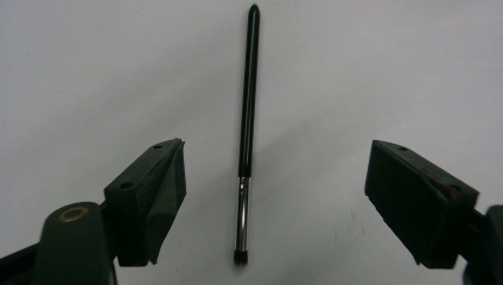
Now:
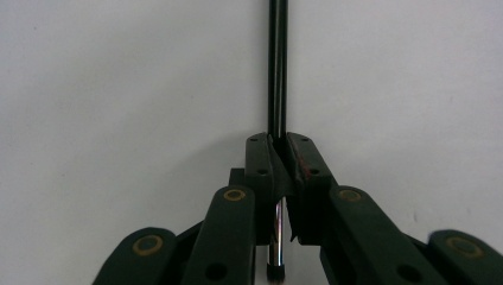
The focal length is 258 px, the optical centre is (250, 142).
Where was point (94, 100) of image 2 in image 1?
[117, 115]
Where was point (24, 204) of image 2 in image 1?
[53, 190]
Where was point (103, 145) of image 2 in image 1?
[120, 148]
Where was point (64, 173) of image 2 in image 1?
[88, 168]
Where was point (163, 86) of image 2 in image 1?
[169, 108]
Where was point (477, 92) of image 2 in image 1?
[391, 126]
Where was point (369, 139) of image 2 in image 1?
[316, 155]
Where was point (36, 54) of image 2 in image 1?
[80, 80]
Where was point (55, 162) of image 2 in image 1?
[82, 159]
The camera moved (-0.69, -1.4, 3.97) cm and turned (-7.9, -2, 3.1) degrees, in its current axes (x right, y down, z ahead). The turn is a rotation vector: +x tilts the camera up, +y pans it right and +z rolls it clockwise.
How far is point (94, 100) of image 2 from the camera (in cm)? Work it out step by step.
Same point in image 1: (117, 115)
Lens distortion: small
With the camera's turn undone = (117, 115) rotated by (7.9, 2, -3.1) degrees = (123, 86)
Shift in x = 123 - 94 = 29 px
Pixels from centre = 123 - 250 = -127 px
Depth = (focal length × move right - pixels from centre × move ahead) / shift = (258 × (-0.69) - (-127) × 3.97) / 29 = (-178.02 - (-504.19)) / 29 = 326.17 / 29 = 11.2 cm
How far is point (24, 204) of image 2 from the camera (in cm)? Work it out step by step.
Same point in image 1: (53, 190)
Lens distortion: small
With the camera's turn undone = (53, 190) rotated by (7.9, 2, -3.1) degrees = (72, 163)
Shift in x = 72 - 24 = 48 px
Pixels from centre = 72 - 250 = -178 px
Depth = (focal length × move right - pixels from centre × move ahead) / shift = (258 × (-0.69) - (-178) × 3.97) / 48 = (-178.02 - (-706.66)) / 48 = 528.64 / 48 = 11.0 cm
